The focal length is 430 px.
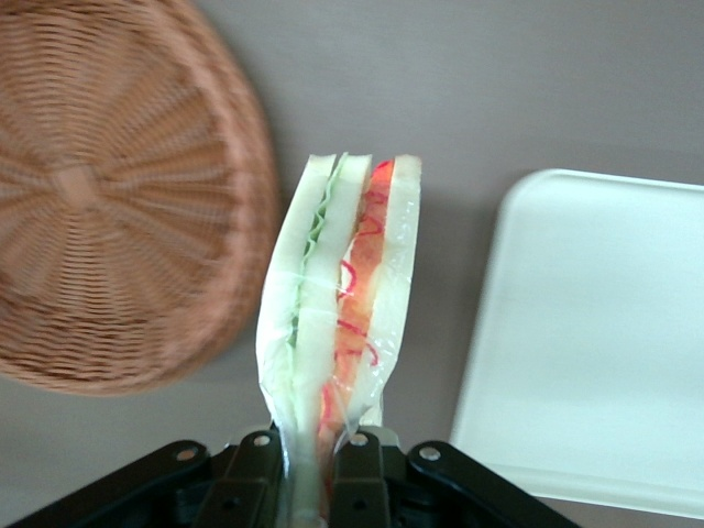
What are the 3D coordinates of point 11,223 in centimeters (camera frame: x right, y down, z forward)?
(-25.1, -3.4, 31.0)

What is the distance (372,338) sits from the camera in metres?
0.13

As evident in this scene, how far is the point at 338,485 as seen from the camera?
0.299 feet

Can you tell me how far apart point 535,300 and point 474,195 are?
92 millimetres

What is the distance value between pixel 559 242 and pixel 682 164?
3.55 inches

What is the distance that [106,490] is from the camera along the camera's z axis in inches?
3.76

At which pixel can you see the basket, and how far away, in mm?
[105,187], 295 mm

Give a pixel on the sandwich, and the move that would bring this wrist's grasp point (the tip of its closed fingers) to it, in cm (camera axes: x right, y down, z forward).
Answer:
(340, 303), offset (0.8, -4.2, -3.3)

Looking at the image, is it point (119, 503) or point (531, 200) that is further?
point (531, 200)

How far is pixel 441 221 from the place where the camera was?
30.4 cm

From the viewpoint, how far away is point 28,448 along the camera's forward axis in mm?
395

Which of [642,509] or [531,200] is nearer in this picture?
[531,200]

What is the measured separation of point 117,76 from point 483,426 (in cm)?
37.2

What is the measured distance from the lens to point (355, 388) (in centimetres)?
12.3

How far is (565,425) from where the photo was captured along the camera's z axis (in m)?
0.34

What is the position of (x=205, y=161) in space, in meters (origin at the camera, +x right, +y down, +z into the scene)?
(-0.101, -0.073, 0.286)

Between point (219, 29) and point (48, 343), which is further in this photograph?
point (48, 343)

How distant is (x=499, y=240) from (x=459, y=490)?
234 millimetres

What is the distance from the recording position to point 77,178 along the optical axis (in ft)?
0.97

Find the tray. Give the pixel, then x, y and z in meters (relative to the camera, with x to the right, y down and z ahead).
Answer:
(598,330), at (0.183, 0.046, 0.319)
